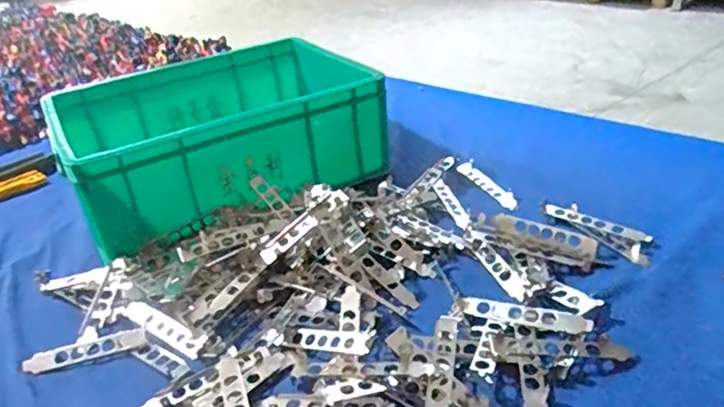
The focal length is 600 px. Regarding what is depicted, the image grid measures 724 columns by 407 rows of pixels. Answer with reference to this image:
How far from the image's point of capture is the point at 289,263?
0.653 m

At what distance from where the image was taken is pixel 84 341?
60.6cm

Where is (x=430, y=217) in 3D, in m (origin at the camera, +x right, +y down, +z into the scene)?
(0.085, 0.017, 0.747)

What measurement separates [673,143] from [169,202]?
67.3 cm

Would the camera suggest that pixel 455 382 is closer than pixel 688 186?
Yes

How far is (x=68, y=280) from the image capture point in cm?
69.7

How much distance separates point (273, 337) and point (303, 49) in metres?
0.611

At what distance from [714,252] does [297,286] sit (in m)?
0.431

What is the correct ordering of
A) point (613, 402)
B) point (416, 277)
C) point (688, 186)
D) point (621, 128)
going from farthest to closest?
1. point (621, 128)
2. point (688, 186)
3. point (416, 277)
4. point (613, 402)

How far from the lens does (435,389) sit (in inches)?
19.17

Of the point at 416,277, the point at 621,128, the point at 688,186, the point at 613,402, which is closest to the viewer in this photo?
the point at 613,402

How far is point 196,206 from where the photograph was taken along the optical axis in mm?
746

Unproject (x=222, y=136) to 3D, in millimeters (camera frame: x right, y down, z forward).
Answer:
(-167, -80, 724)

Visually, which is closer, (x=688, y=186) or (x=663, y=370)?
(x=663, y=370)

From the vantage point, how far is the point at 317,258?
65.1 cm

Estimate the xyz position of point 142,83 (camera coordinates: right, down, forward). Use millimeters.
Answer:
(-340, -186, 933)

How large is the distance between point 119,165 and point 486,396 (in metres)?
0.458

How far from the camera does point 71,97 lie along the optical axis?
3.003 feet

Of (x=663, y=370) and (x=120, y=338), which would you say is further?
(x=120, y=338)

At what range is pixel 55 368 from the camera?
580mm

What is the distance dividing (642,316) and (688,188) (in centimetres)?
25.6

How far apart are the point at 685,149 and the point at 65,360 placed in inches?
31.02

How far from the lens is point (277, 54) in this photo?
1027mm
